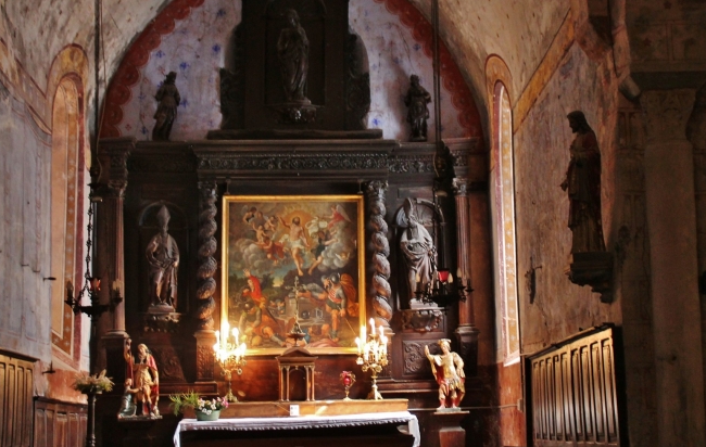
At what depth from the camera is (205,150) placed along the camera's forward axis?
1813 cm

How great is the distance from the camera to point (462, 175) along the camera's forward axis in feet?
60.5

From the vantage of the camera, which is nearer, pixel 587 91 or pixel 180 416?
pixel 587 91

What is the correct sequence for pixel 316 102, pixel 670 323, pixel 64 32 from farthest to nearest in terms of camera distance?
pixel 316 102
pixel 64 32
pixel 670 323

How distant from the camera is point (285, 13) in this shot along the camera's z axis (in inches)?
746

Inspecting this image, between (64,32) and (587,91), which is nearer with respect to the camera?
(587,91)

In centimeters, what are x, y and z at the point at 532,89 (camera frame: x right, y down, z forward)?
(255, -190, 1521)

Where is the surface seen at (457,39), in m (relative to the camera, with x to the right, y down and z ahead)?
(1.81, -3.19, 18.61)

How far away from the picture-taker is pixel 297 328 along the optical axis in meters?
17.1

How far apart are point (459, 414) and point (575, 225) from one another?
20.7 feet

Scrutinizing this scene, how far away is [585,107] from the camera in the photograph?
12482 millimetres

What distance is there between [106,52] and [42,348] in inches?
217

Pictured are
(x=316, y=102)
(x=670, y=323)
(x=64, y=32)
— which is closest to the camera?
(x=670, y=323)

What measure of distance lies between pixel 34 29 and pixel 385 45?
6663 millimetres

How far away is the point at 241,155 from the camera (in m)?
18.3

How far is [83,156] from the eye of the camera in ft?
58.0

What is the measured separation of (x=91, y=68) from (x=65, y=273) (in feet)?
11.3

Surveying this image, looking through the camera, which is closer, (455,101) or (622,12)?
(622,12)

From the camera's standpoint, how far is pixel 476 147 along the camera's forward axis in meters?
18.6

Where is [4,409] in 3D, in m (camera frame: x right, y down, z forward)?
(-4.13, 2.21, 12.83)

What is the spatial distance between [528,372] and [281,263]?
4.94 m

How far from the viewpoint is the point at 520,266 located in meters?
16.3

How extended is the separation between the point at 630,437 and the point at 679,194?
2.50 m
